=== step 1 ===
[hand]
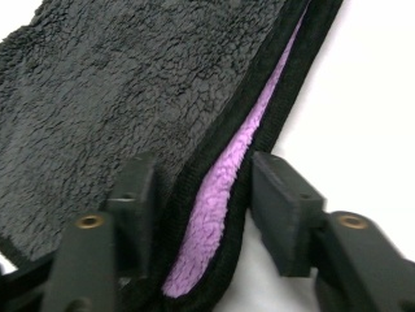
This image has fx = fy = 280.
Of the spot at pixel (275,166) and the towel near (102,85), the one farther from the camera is the towel near (102,85).
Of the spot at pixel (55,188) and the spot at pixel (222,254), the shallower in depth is the spot at pixel (222,254).
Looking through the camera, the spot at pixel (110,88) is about 13.7 centimeters away.
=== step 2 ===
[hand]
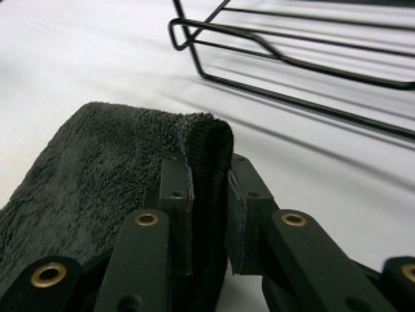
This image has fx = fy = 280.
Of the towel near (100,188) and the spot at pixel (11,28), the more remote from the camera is the spot at pixel (11,28).
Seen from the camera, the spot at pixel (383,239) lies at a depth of 12.8 centimeters.
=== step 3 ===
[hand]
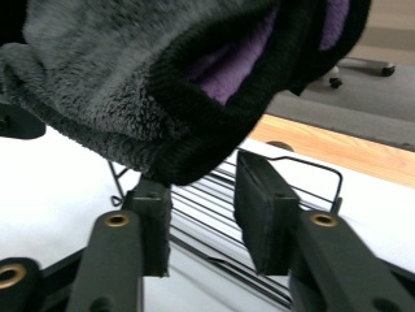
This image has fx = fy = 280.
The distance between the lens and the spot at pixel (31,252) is 29.5 centimeters.
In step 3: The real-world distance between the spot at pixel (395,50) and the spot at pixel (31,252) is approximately 139.4 centimeters.
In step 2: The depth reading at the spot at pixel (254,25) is 23.3 centimeters.
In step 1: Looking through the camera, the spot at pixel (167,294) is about 9.2 centimeters away.
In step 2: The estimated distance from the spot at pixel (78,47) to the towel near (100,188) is 21.4 centimeters.
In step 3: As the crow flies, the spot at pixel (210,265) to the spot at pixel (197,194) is 9.3 centimeters.
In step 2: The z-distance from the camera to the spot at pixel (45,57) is 29.5 centimeters.
